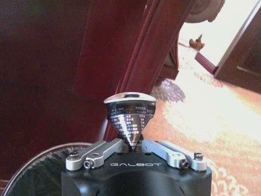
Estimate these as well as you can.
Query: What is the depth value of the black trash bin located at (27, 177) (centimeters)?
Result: From the viewpoint of this photo, the black trash bin located at (27, 177) is 28.7cm away.
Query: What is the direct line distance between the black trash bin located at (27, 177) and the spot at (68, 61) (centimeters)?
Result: Going straight from the black trash bin located at (27, 177) to the spot at (68, 61) covers 50.9cm.
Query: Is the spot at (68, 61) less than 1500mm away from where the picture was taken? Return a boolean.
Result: True
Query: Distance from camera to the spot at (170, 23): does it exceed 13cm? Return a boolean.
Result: True
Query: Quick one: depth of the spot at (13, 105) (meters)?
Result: The range from the camera to the spot at (13, 105) is 0.622m.
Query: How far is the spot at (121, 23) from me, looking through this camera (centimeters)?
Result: From the lens, the spot at (121, 23) is about 65.9cm away.
